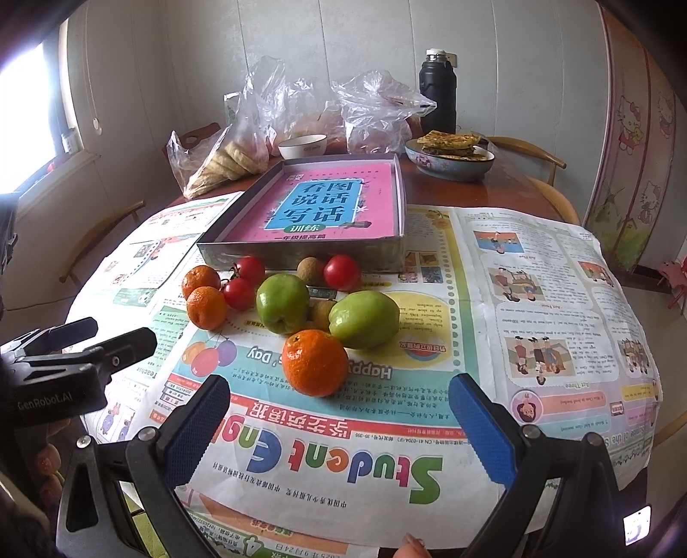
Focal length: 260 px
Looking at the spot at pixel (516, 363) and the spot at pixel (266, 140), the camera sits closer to the spot at pixel (516, 363).
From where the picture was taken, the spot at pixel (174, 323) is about 233 mm away.
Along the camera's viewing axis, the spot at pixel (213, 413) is 88 mm out.
